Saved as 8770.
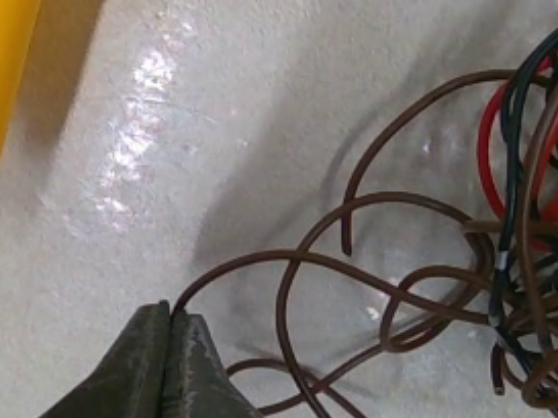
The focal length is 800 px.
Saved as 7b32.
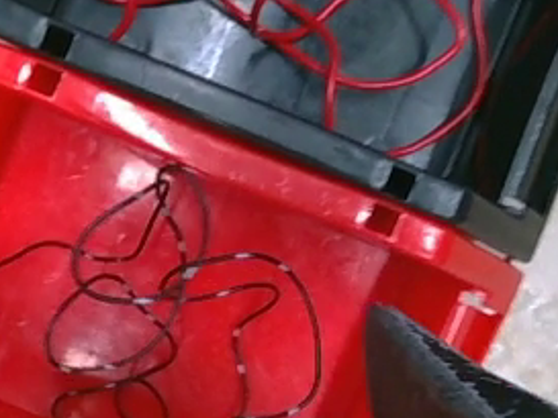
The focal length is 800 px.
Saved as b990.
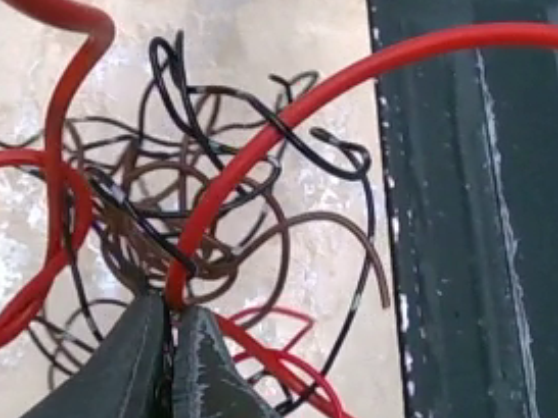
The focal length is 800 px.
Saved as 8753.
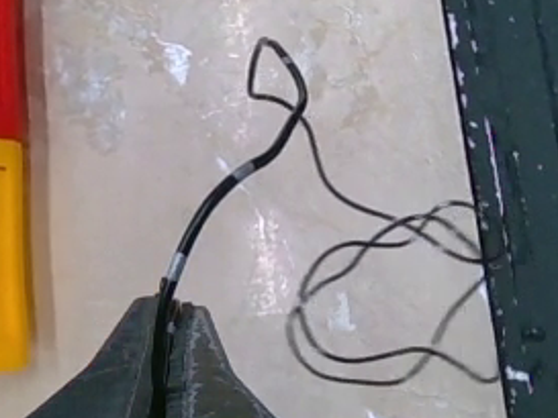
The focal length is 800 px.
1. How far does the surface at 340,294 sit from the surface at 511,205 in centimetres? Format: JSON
{"value_cm": 9.2}
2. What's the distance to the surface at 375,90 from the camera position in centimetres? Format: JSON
{"value_cm": 40.5}
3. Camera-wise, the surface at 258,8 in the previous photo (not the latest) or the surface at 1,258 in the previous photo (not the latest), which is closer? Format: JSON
{"value": "surface at 1,258 in the previous photo (not the latest)"}
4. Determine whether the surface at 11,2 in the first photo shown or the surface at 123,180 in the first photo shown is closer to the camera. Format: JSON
{"value": "surface at 11,2 in the first photo shown"}
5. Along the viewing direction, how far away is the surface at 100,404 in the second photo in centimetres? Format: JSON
{"value_cm": 26.6}
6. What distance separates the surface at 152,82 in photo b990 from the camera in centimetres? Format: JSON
{"value_cm": 39.8}
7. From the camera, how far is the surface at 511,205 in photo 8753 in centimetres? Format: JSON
{"value_cm": 38.4}
